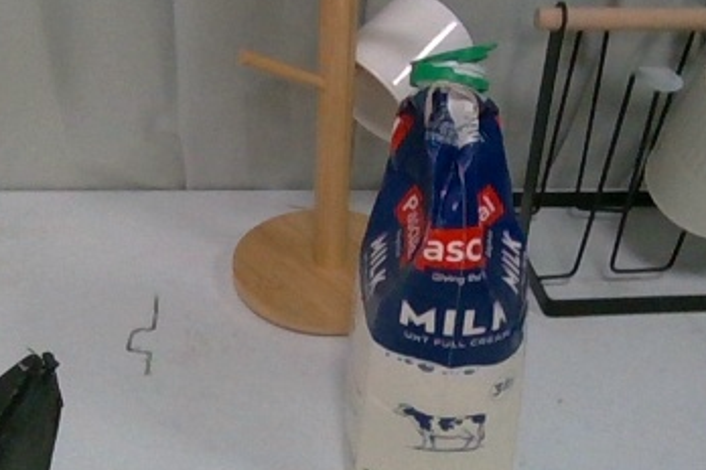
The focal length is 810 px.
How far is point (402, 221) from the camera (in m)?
0.313
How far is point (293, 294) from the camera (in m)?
0.500
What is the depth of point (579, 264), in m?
0.536
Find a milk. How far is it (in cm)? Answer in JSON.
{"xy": [443, 304], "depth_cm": 30.1}
